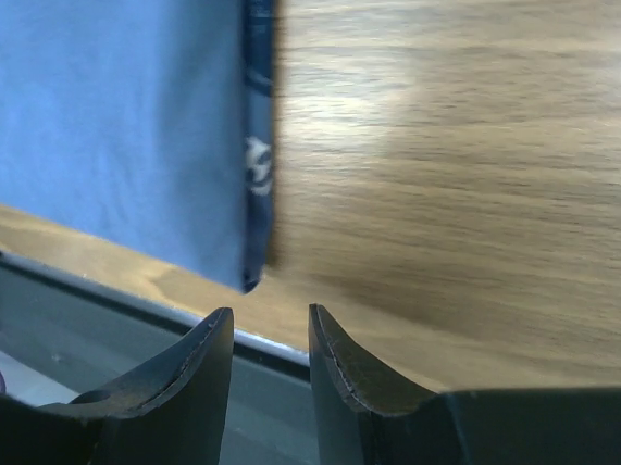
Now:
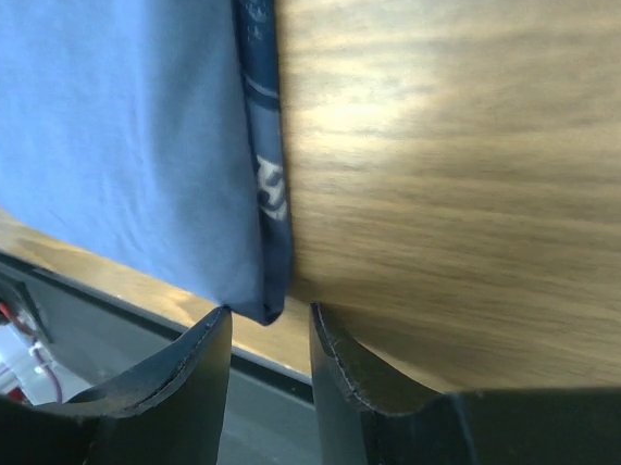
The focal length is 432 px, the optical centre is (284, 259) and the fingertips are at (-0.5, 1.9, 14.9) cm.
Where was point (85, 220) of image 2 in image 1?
[70, 193]
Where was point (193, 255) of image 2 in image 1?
[183, 224]
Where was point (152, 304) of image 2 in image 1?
[121, 282]
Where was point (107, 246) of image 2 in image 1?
[89, 219]
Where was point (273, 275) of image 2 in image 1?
[254, 247]
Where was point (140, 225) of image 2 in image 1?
[133, 196]
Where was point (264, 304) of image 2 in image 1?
[244, 274]
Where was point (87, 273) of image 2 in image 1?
[50, 253]
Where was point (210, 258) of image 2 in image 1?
[200, 227]
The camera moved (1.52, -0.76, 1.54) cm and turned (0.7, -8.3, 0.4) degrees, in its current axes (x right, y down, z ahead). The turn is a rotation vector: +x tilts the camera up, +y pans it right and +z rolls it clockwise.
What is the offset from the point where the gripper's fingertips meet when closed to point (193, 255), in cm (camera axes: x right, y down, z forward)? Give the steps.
Same point in image 1: (183, 224)
Lens distortion: small
Corrected for the turn = (183, 224) rotated by (-0.7, 8.3, -0.4) degrees = (247, 231)
Disparity in x = 247 - 193 = 54 px
Pixels from centre = 247 - 284 = -37 px
Depth = (focal length * move right - pixels from centre * move ahead) / disparity = (432 * 1.52 - (-37) * 1.54) / 54 = (656.64 - (-56.98)) / 54 = 713.62 / 54 = 13.2 cm
Right of the camera = (x - centre x) * depth / focal length = (193 - 284) * 13.2 / 432 = -2.8 cm
Down from the camera = (y - centre y) * depth / focal length = (255 - 259) * 13.2 / 432 = -0.1 cm
Offset = (right, down, depth) - fingertips = (-2.8, -0.1, 13.2) - (-0.5, 1.9, 14.9) = (-2.3, -2.0, -1.7) cm
If I closed now, would that point be between the fingertips? no
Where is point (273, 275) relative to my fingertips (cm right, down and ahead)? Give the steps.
Same point in image 1: (254, 247)
Lens distortion: small
Corrected for the turn = (254, 247) rotated by (-0.7, 8.3, -0.4) degrees = (317, 252)
Disparity in x = 317 - 273 = 44 px
Pixels from centre = 317 - 284 = 33 px
Depth = (focal length * move right - pixels from centre * move ahead) / disparity = (432 * 1.52 - 33 * 1.54) / 44 = (656.64 - 50.82) / 44 = 605.82 / 44 = 13.8 cm
Right of the camera = (x - centre x) * depth / focal length = (273 - 284) * 13.8 / 432 = -0.4 cm
Down from the camera = (y - centre y) * depth / focal length = (275 - 259) * 13.8 / 432 = 0.5 cm
Offset = (right, down, depth) - fingertips = (-0.4, 0.5, 13.8) - (-0.5, 1.9, 14.9) = (0.1, -1.4, -1.1) cm
If I closed now, would that point be between the fingertips? maybe
